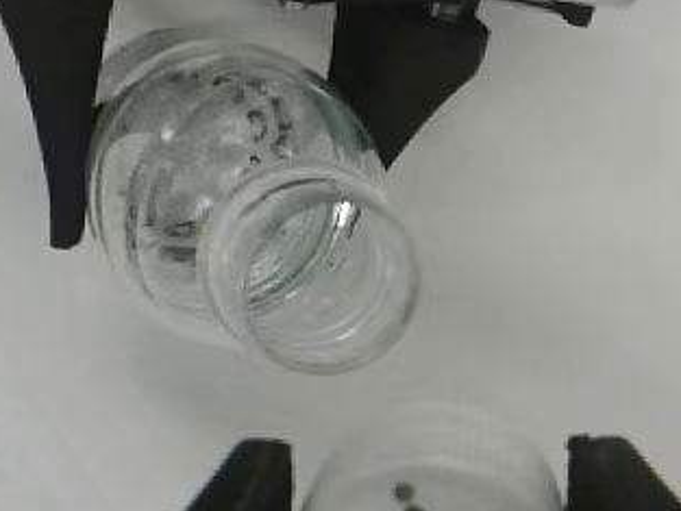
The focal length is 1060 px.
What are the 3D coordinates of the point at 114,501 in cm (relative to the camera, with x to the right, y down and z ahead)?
(-6.9, 7.6, 33.6)

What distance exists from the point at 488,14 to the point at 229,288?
207 millimetres

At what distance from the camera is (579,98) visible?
0.348m

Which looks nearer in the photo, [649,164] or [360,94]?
[360,94]

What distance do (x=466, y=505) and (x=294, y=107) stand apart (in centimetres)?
11.5

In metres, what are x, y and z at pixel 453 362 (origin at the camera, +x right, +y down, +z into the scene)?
(0.038, 0.036, 0.357)

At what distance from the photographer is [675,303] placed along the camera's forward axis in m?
0.374

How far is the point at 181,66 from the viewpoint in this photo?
0.217 meters

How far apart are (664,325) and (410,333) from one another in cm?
9.7

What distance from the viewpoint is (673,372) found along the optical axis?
0.380 metres

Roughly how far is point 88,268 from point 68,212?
0.089m

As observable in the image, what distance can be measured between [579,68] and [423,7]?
0.405 ft

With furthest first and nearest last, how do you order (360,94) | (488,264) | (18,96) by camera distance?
(488,264) > (18,96) > (360,94)

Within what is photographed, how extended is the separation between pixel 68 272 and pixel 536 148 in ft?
0.495

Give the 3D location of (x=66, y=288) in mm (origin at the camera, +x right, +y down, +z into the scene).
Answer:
(-79, 10, 319)

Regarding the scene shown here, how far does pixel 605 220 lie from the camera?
360 millimetres

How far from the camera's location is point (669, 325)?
0.376m

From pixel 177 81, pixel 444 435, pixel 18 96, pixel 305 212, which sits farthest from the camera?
pixel 18 96

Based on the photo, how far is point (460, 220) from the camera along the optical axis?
347mm

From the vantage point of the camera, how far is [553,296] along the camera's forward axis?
0.361 metres

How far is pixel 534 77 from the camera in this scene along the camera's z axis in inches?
13.51

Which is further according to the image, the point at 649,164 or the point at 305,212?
the point at 649,164
